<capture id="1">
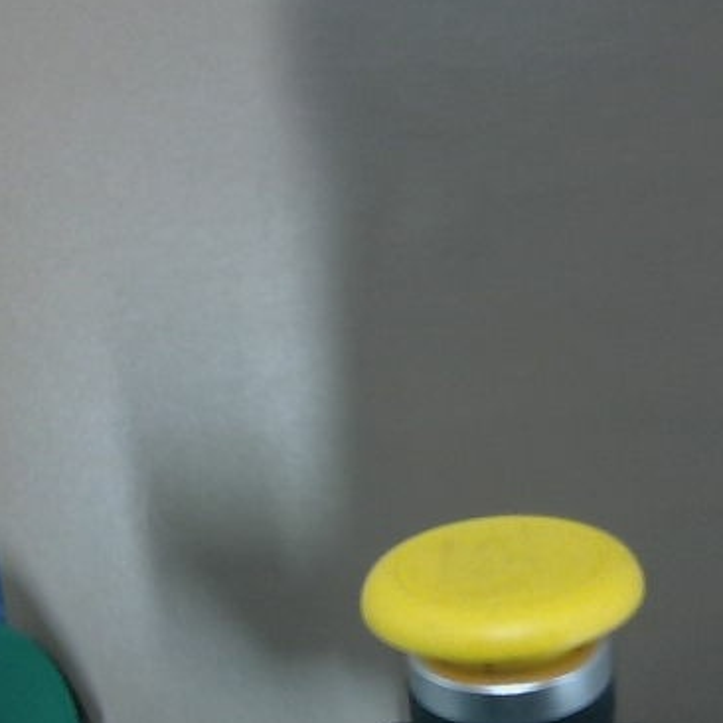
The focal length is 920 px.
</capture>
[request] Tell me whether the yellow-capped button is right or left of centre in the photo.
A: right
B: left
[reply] A
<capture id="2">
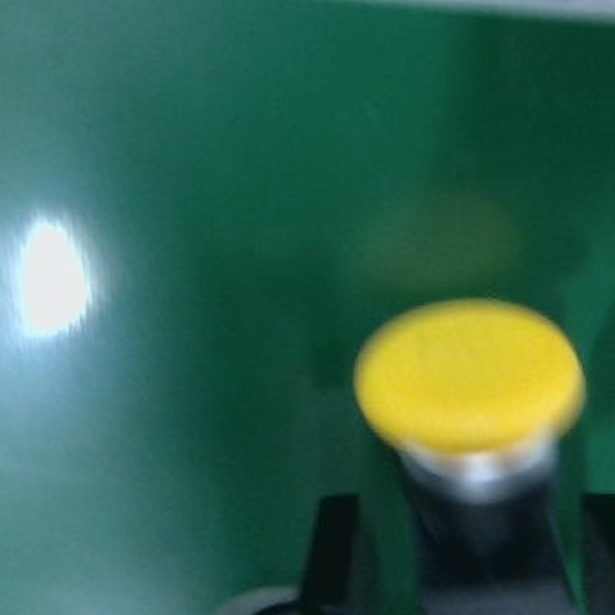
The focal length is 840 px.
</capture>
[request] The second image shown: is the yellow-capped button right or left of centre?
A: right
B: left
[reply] A
